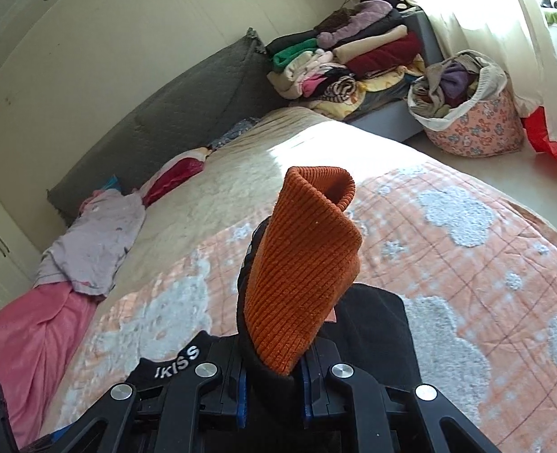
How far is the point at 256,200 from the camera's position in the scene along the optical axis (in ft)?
2.412

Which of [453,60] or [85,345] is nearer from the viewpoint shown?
[85,345]

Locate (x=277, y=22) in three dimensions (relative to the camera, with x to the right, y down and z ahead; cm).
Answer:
(0.4, -166.9, 180.8)

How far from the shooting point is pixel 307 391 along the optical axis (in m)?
0.068

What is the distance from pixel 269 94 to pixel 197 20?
933mm

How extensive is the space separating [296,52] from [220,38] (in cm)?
82.0

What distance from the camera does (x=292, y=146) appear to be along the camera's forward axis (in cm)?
93.4

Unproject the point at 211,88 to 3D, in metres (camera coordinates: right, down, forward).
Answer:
(-0.471, -1.004, 1.775)

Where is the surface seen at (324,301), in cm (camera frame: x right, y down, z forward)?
(1.4, 2.2, 7.9)

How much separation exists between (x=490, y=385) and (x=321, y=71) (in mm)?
1574

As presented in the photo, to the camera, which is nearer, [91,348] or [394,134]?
[91,348]

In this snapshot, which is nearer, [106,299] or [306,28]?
[106,299]

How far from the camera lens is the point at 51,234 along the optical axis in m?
2.076

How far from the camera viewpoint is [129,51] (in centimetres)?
168.0

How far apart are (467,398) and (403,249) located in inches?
8.35

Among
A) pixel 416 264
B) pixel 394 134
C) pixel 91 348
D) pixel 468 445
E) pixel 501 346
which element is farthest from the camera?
pixel 394 134

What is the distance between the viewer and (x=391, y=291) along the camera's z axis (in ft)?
0.983

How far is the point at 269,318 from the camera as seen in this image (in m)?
0.081

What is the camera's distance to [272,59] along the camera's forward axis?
1.518m

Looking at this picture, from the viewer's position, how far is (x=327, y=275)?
77mm

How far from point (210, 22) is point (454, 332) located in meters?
2.415

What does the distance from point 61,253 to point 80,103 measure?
170.4 cm

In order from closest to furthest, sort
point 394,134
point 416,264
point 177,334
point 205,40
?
point 416,264 → point 177,334 → point 394,134 → point 205,40
